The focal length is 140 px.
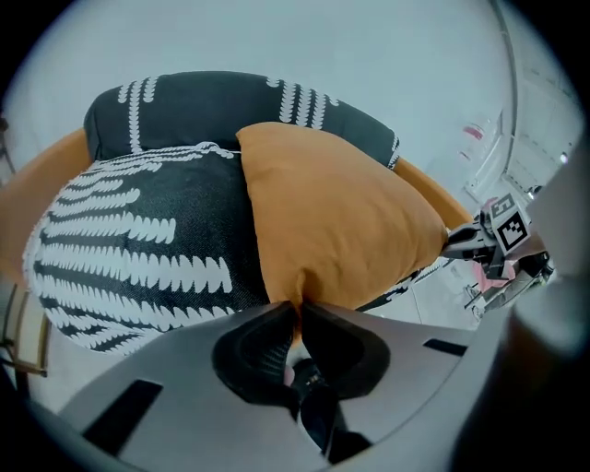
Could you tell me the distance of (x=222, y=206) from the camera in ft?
0.720

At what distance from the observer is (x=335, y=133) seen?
532 mm

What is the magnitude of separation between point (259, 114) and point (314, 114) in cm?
22.2

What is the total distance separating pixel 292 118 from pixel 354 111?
0.319m

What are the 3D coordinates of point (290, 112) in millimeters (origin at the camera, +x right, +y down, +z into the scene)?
(-17, -467, 441)

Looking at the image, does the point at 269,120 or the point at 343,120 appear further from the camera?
the point at 343,120

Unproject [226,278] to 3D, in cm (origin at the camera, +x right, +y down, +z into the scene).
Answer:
(-8.7, 5.7, 16.1)

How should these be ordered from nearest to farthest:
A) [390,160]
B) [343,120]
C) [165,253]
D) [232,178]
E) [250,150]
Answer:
[165,253]
[250,150]
[232,178]
[343,120]
[390,160]

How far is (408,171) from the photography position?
2.063ft

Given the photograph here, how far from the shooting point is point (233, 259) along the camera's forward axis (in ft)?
0.574

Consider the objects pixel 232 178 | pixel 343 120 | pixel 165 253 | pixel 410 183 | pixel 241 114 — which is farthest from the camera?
pixel 410 183

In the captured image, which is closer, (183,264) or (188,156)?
(183,264)

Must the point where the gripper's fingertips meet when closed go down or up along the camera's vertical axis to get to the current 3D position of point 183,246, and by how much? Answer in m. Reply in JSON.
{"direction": "up", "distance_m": 0.036}

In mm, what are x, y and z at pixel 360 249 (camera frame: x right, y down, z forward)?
(61, 15, 123)

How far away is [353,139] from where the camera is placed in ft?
1.872

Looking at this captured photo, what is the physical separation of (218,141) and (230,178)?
30.4cm

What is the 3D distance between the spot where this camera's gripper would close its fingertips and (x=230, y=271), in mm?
108

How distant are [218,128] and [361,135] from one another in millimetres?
641

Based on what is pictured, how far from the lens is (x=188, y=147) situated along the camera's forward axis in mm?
373

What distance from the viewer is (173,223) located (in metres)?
0.174

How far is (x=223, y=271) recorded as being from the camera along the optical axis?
164mm

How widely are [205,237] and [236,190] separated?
0.117 metres

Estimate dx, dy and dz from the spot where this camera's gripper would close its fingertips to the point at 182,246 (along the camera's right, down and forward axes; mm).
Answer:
(-161, -36, 51)

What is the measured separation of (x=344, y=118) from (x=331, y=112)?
0.237 feet

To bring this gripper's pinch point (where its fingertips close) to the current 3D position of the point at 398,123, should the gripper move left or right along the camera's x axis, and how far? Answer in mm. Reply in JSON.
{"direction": "right", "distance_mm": 633}

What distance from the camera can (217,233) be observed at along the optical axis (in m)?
0.186

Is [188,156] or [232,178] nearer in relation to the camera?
[232,178]
